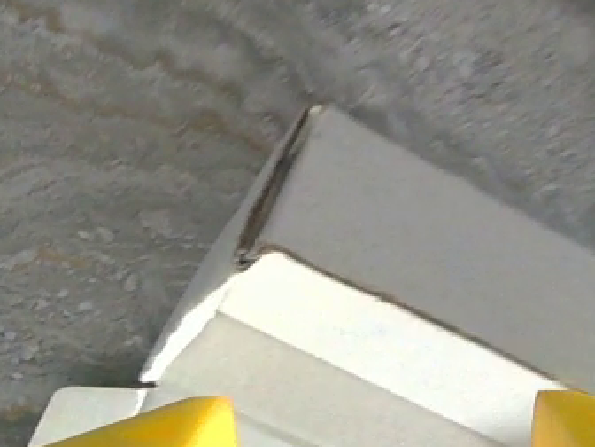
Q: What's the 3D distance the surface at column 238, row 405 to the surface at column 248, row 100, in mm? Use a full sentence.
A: The real-world distance between the surface at column 238, row 405 and the surface at column 248, row 100 is approximately 96 millimetres.
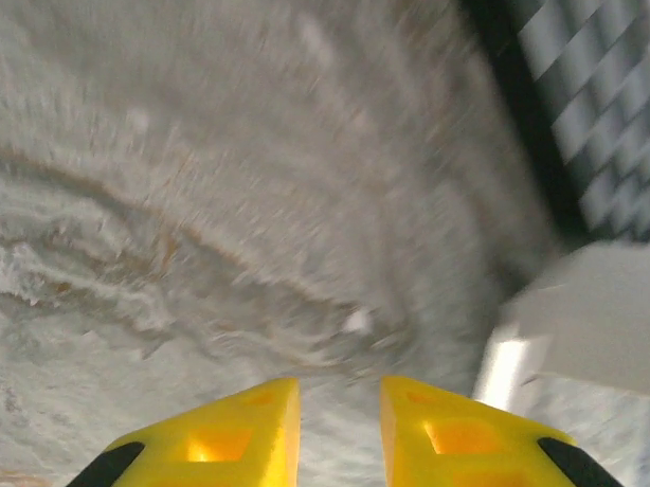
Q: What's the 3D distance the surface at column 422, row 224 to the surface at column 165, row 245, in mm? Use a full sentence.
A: The real-world distance between the surface at column 422, row 224 and the surface at column 165, row 245 is approximately 183 millimetres.
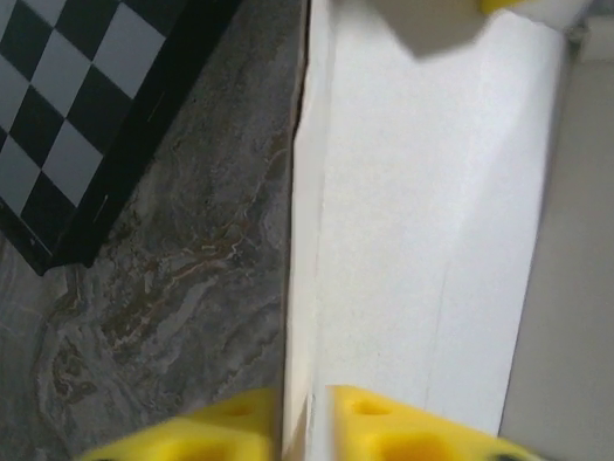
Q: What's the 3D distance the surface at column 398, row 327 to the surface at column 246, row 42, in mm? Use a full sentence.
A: The real-world distance between the surface at column 398, row 327 and the surface at column 246, row 42 is approximately 205 millimetres.
